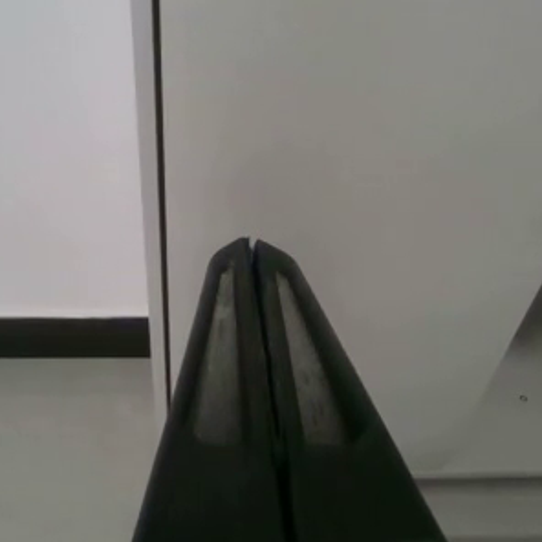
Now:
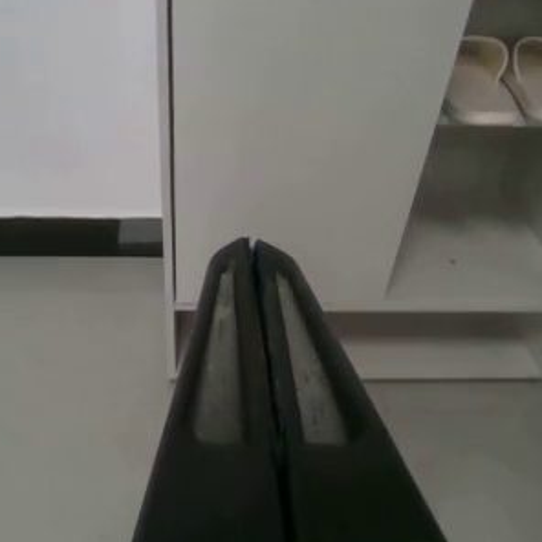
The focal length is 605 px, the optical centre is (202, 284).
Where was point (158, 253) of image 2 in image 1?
[147, 352]
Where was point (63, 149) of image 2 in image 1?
[29, 243]
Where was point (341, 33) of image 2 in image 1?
[416, 175]
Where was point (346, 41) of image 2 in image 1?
[424, 185]
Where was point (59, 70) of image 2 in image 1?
[20, 154]
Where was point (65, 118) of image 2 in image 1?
[30, 209]
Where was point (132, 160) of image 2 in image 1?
[116, 255]
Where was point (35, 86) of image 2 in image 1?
out of view
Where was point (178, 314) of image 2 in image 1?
hidden
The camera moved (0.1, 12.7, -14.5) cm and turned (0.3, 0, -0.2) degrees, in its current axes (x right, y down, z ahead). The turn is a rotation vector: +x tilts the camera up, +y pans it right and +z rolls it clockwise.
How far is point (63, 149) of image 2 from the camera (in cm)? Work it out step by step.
Same point in image 1: (29, 243)
Lens distortion: small
With the camera's turn undone = (29, 243) rotated by (-0.3, 0, 0.2) degrees = (29, 246)
Disparity in y = 246 - 149 = 97 px
Pixels from centre = 246 - 284 = -38 px
Depth = (focal length * move down - pixels from centre * move ahead) / disparity = (605 * 12.7 - (-38) * (-14.5)) / 97 = (7683.5 - 551) / 97 = 7132.5 / 97 = 73.5 cm
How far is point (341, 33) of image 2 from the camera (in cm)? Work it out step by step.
Same point in image 1: (416, 175)
Lens distortion: small
With the camera's turn undone = (416, 175) rotated by (-0.3, 0, 0.2) degrees = (416, 179)
Disparity in y = 179 - 33 = 146 px
Pixels from centre = 179 - 284 = -105 px
Depth = (focal length * move down - pixels from centre * move ahead) / disparity = (605 * 12.7 - (-105) * (-14.5)) / 146 = (7683.5 - 1522.5) / 146 = 6161 / 146 = 42.2 cm
